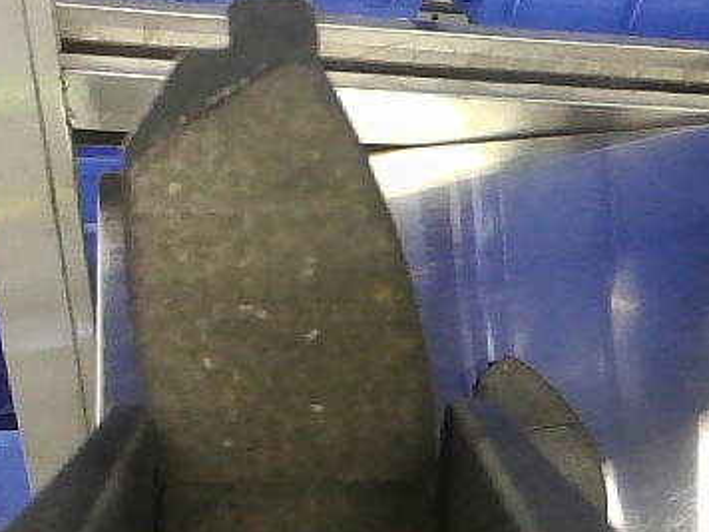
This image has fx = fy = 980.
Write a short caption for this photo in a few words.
Speckled brown piece held by a gripper
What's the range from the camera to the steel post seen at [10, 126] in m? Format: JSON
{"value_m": 0.58}
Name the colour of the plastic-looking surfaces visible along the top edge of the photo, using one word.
Blue
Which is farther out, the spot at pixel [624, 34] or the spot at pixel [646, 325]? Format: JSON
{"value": "spot at pixel [624, 34]"}
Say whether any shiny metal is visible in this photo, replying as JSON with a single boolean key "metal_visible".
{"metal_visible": true}
